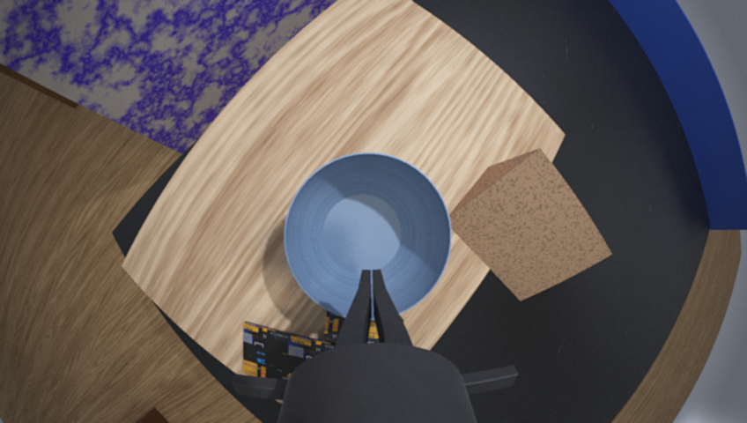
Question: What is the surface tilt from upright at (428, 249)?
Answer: About 20°

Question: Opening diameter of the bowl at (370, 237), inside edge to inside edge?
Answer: About 0.138 m

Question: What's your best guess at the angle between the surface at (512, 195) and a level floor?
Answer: About 48°

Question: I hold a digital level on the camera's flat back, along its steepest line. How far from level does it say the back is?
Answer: About 8°

